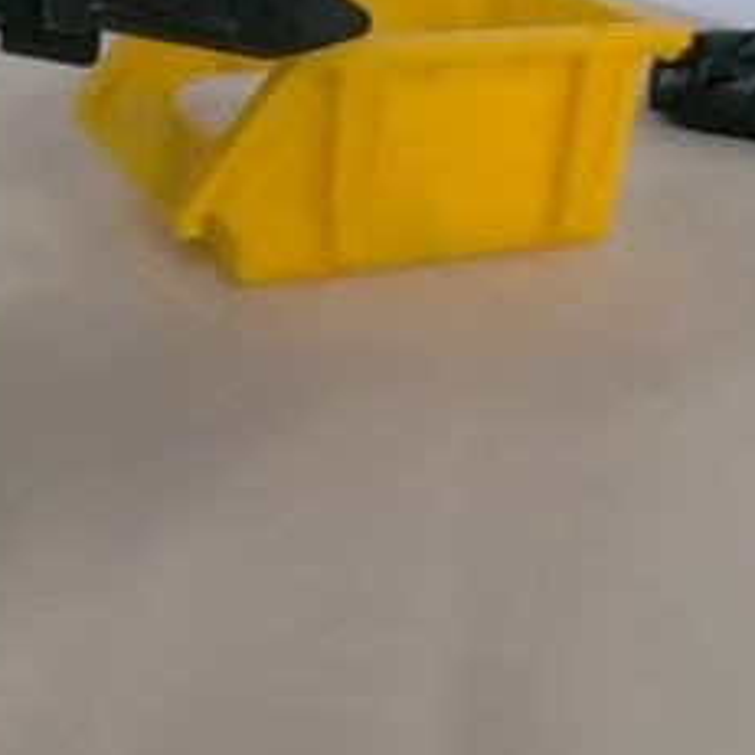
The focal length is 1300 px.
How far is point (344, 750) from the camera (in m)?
0.242
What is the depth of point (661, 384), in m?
0.381
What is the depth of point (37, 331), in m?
0.386
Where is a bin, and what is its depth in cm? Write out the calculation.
Location: (403, 142)
Opposite edges: (107, 148), (642, 80)
Size in the image = sqrt((642 - 107)**2 + (148 - 80)**2) = 539 px
Actual size ~ 18.2 cm
Distance from the camera = focal length * actual size / size in the image = 1300 * 18.2 / 539 = 43.9 cm
